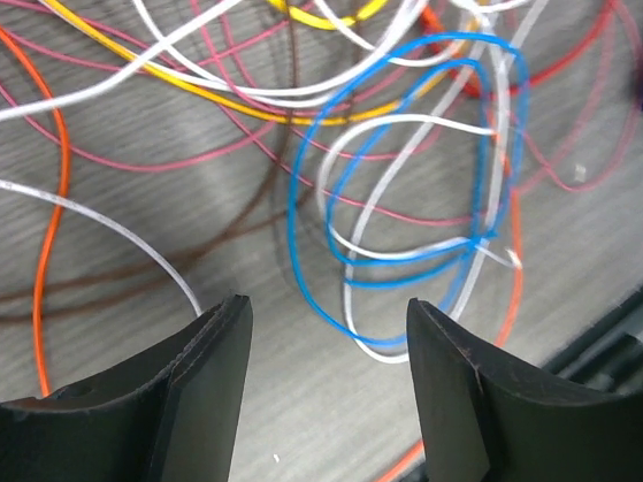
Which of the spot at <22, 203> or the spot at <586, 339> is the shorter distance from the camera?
the spot at <22, 203>
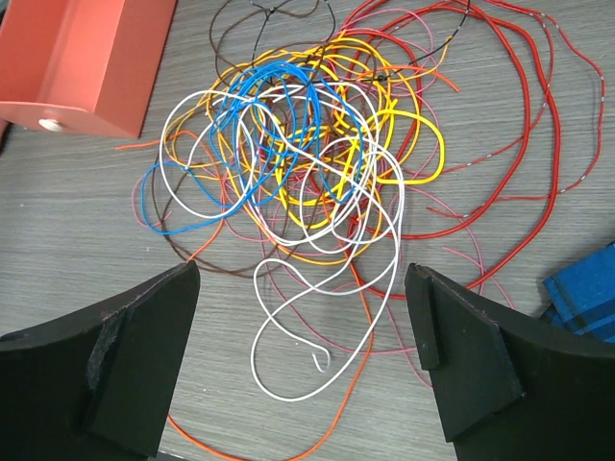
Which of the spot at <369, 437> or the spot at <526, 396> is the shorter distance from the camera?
the spot at <526, 396>
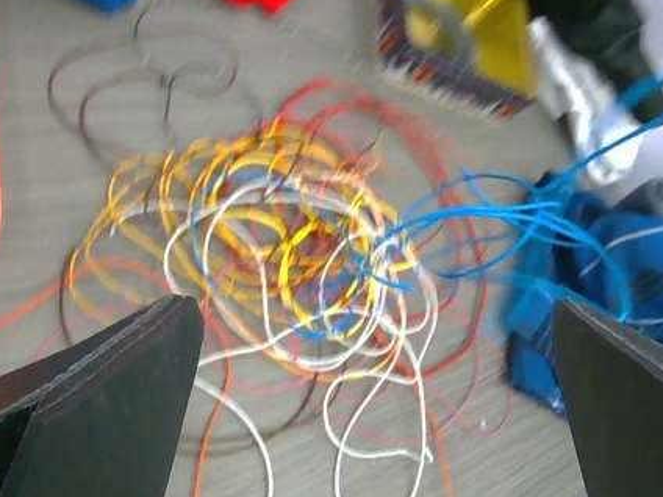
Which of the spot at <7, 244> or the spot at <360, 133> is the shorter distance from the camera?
the spot at <7, 244>
